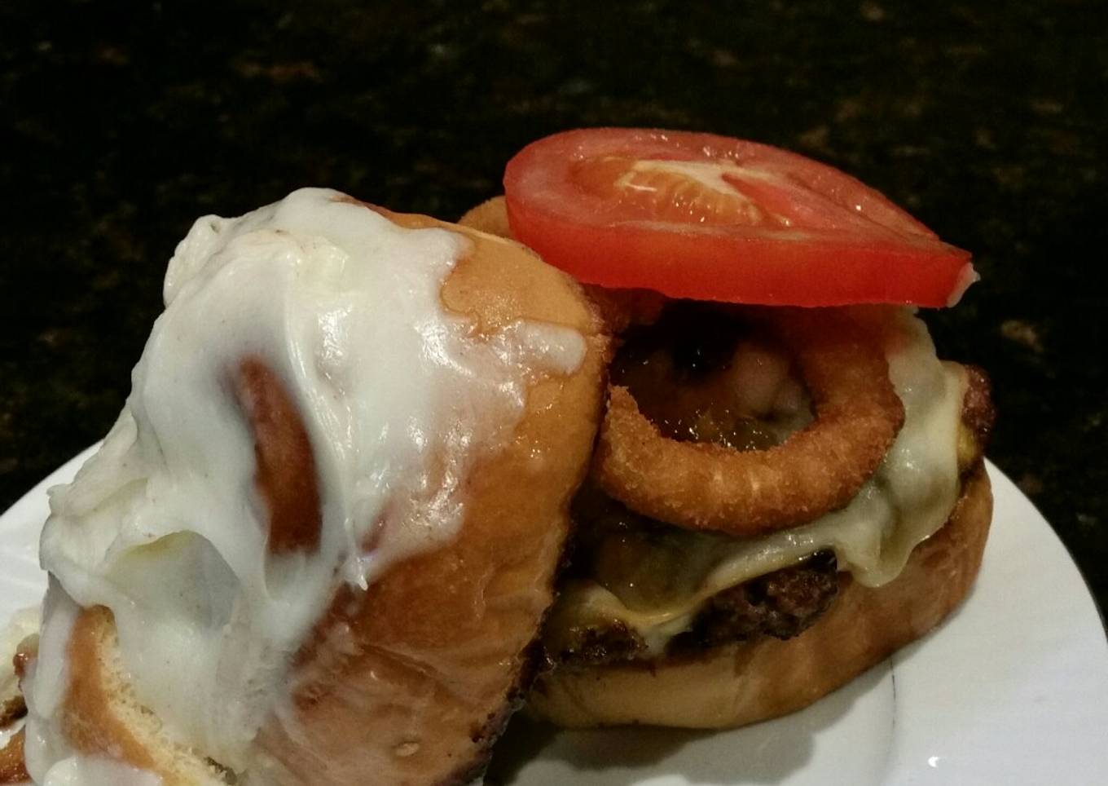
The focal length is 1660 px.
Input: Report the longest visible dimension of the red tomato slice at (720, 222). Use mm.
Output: 77 mm
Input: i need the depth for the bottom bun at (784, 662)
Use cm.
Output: 28.2 cm
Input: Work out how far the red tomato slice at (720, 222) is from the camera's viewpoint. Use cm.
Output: 26.9 cm
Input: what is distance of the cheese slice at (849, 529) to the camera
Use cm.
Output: 27.3 cm
